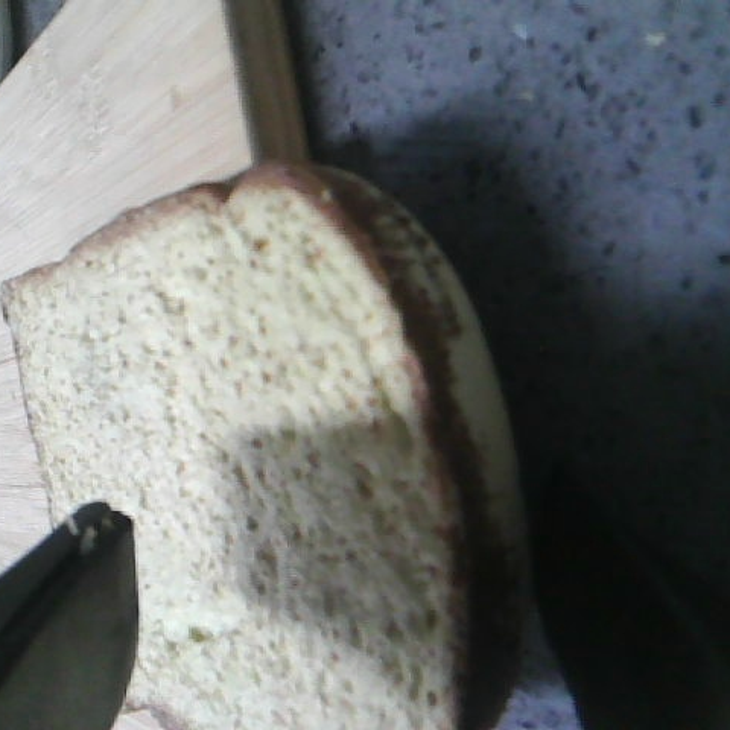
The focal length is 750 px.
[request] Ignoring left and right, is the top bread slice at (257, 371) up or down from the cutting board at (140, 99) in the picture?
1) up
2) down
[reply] 2
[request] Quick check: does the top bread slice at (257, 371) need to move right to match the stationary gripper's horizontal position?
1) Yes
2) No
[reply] 1
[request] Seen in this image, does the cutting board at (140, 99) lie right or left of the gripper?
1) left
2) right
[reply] 1
